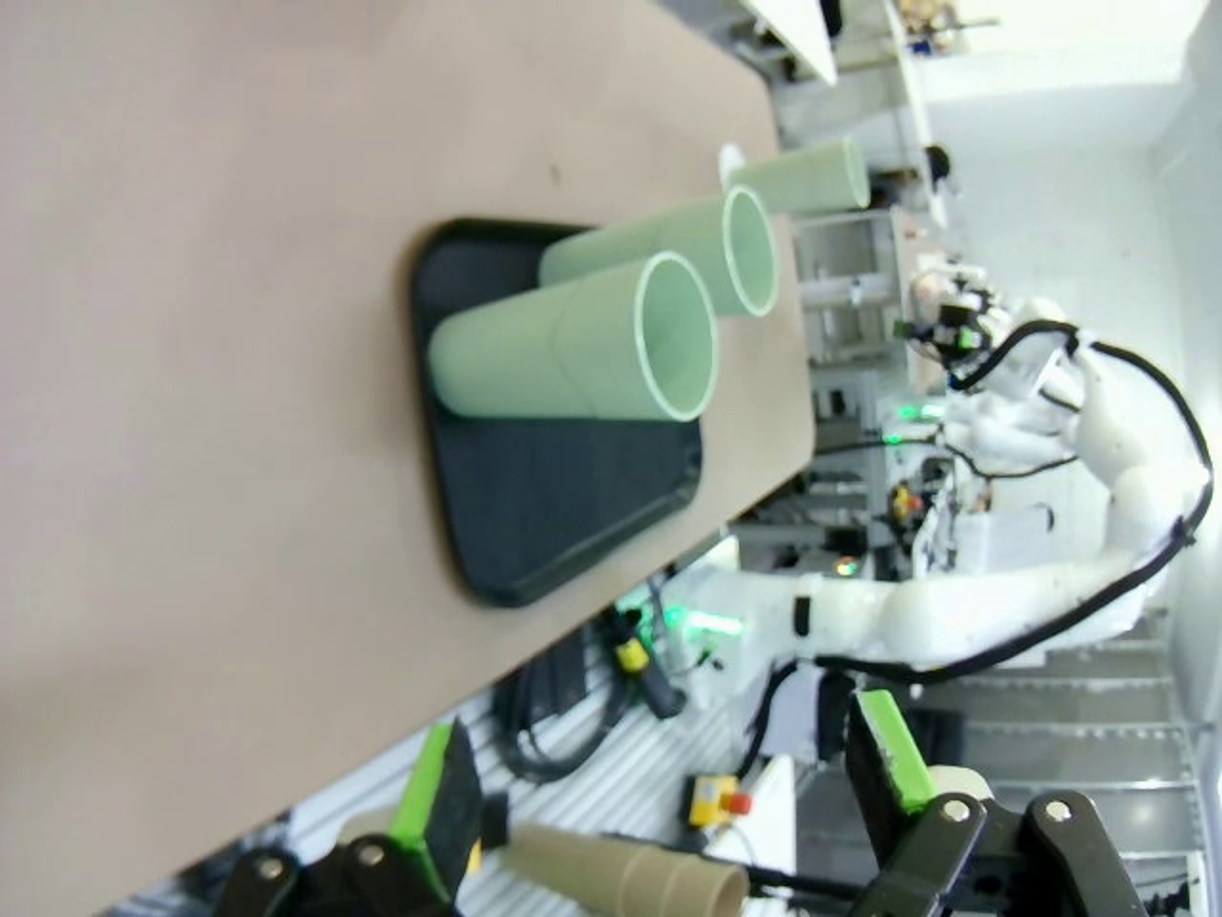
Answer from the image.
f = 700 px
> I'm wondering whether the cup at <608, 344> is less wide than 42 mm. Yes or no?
no
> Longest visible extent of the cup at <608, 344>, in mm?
approx. 171 mm
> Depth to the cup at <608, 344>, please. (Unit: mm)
approx. 328 mm
